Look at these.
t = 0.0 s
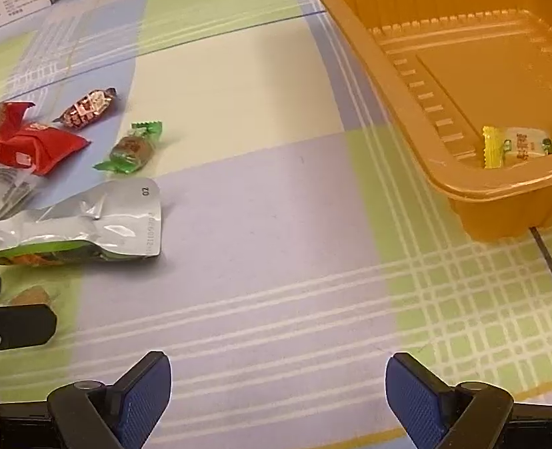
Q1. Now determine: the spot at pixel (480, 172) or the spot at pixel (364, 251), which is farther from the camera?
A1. the spot at pixel (364, 251)

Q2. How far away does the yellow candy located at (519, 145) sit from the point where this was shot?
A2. around 22.5 centimetres

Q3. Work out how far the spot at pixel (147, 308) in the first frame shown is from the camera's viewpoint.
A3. around 21.9 centimetres

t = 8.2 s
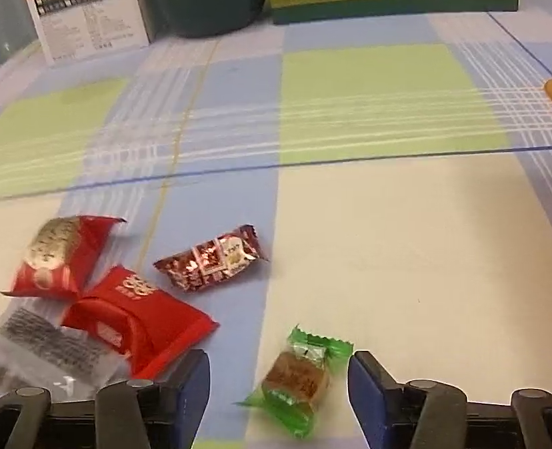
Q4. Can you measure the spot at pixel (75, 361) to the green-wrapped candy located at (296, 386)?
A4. around 9.2 centimetres

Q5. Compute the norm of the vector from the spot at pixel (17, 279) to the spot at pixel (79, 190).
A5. around 9.8 centimetres

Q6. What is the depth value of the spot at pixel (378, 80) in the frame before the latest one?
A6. around 19.5 centimetres

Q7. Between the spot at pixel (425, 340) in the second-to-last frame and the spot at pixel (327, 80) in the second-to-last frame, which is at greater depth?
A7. the spot at pixel (327, 80) in the second-to-last frame

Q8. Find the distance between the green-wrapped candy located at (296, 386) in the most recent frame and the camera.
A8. around 17.3 centimetres

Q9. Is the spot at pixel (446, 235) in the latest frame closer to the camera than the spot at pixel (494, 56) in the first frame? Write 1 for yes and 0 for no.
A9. 1

